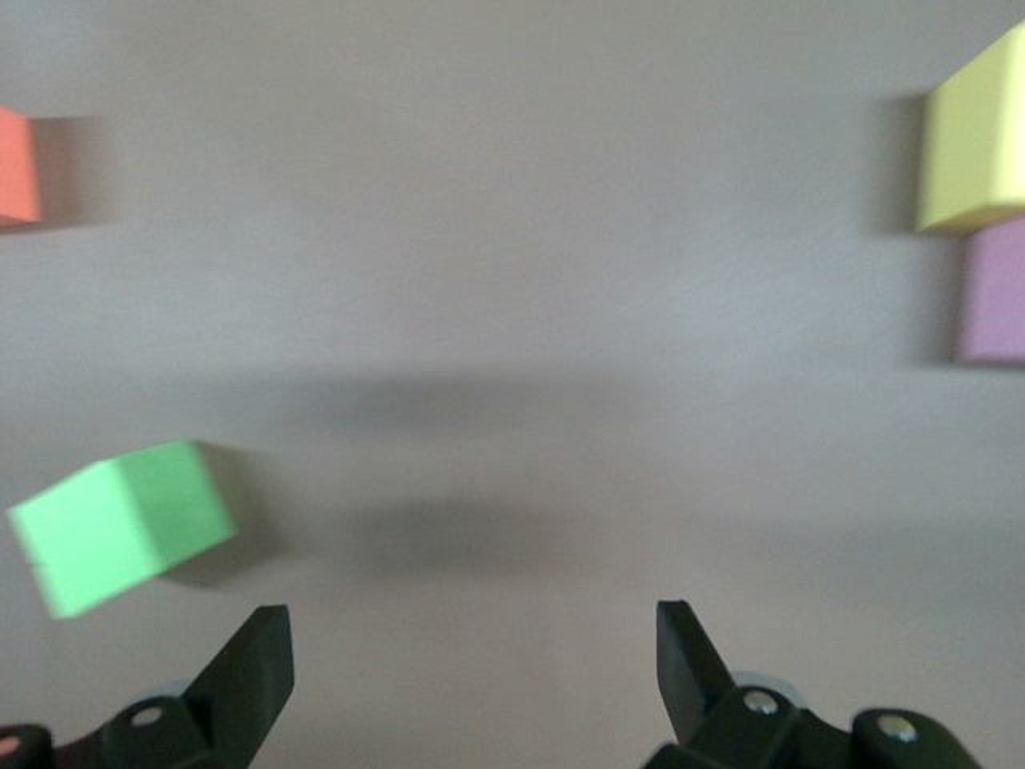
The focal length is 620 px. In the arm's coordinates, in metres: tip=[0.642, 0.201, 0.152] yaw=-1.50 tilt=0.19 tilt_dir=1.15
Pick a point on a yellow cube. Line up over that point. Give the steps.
Yellow cube: pixel (972, 152)
Where the gripper would land: (544, 494)
Offset right in the picture ≈ 0.178 m
Offset up in the picture ≈ 0.148 m
Picture right, in the arm's axes = (cos(yaw), sin(yaw)) = (cos(-1.50), sin(-1.50)) = (0.071, -0.997)
Picture up, in the arm's axes = (-sin(yaw), cos(yaw)) = (0.997, 0.071)
Move = offset right · picture right + offset up · picture up = 0.178 · (0.071, -0.997) + 0.148 · (0.997, 0.071) = (0.160, -0.167) m
Goal = tip + move = (0.642, 0.201) + (0.160, -0.167) = (0.802, 0.034) m
Length of the move = √(0.160² + (-0.167)²) = 0.231 m
Lined up before the move (within 0.02 m)? 0.231 ≥ 0.02, so no
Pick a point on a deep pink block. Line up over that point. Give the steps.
Deep pink block: pixel (995, 295)
Where the gripper would land: (544, 494)
Offset right in the picture ≈ 0.209 m
Offset up in the picture ≈ 0.095 m
Picture right, in the arm's axes = (cos(yaw), sin(yaw)) = (cos(-1.50), sin(-1.50)) = (0.071, -0.997)
Picture up, in the arm's axes = (-sin(yaw), cos(yaw)) = (0.997, 0.071)
Move = offset right · picture right + offset up · picture up = 0.209 · (0.071, -0.997) + 0.095 · (0.997, 0.071) = (0.110, -0.202) m
Goal = tip + move = (0.642, 0.201) + (0.110, -0.202) = (0.752, -0.001) m
Length of the move = √(0.110² + (-0.202)²) = 0.230 m
Lined up before the move (within 0.02 m)? 0.230 ≥ 0.02, so no
